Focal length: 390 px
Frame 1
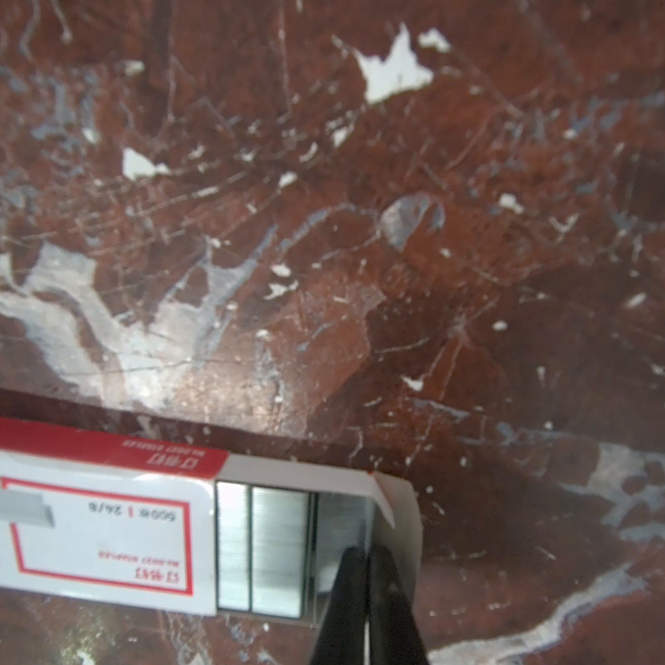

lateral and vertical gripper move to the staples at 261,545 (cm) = 2.2 to the left / 0.9 up
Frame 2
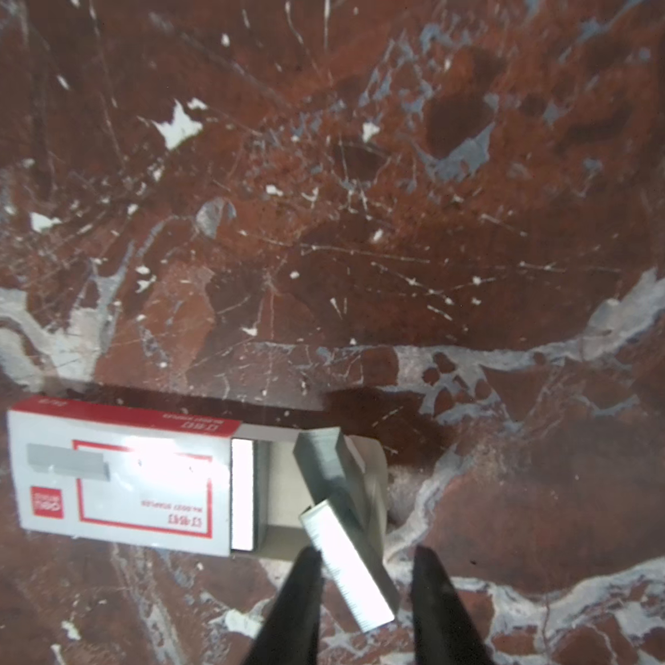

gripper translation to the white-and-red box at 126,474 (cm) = 7.0 to the left / 0.2 up / 2.7 forward
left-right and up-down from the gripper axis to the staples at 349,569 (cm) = 0.2 to the left / 0.6 down
